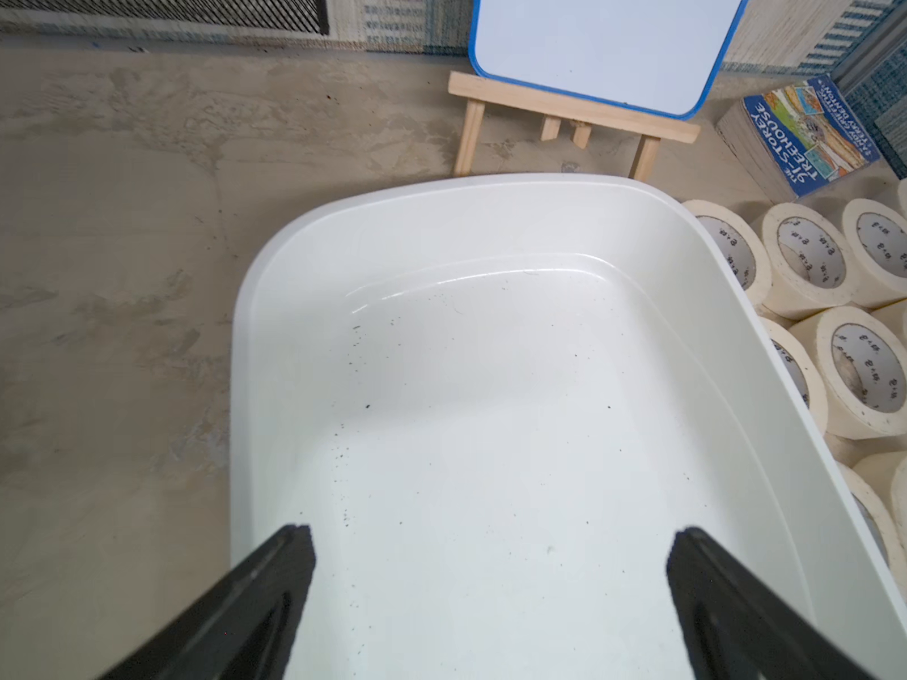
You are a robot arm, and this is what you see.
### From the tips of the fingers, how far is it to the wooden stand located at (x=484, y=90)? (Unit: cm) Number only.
30

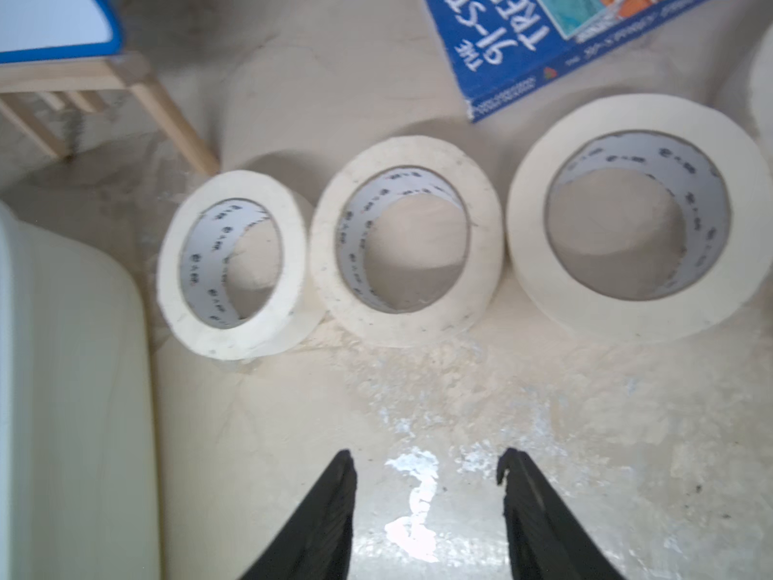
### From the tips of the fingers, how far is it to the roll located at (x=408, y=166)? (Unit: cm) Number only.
15

